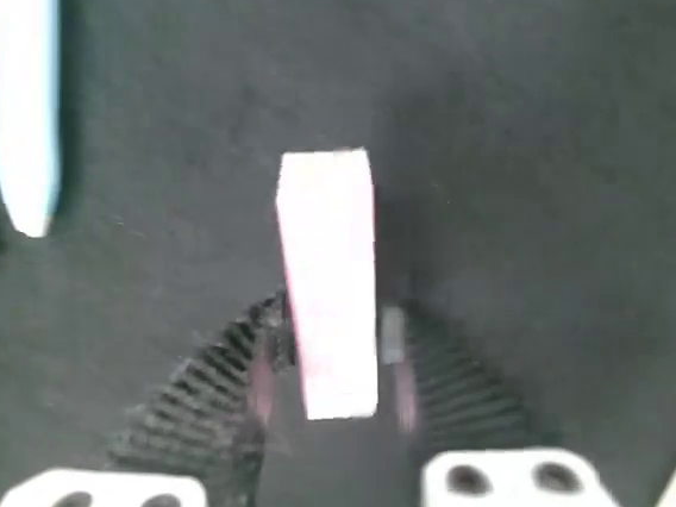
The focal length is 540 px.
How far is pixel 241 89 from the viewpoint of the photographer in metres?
0.133

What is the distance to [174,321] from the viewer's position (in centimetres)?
15.6

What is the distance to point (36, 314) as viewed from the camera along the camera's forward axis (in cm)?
15.3

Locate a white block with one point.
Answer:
(325, 219)

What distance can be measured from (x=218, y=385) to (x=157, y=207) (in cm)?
6.3

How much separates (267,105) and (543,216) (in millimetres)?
81

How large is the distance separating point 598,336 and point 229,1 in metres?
0.140

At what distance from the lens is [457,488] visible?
0.078m

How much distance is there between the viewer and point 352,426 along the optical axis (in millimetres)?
173

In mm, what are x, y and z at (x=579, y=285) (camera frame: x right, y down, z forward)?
(70, 9, 158)

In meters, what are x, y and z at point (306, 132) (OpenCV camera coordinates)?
(-0.008, -0.031, 0.137)

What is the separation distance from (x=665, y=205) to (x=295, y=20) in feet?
0.367

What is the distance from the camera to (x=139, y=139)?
0.136 meters

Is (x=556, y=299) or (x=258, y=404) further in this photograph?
(x=556, y=299)

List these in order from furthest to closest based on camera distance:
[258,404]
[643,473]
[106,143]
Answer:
[643,473], [106,143], [258,404]

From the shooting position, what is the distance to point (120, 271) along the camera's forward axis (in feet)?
0.490

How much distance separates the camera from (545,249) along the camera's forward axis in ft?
0.501
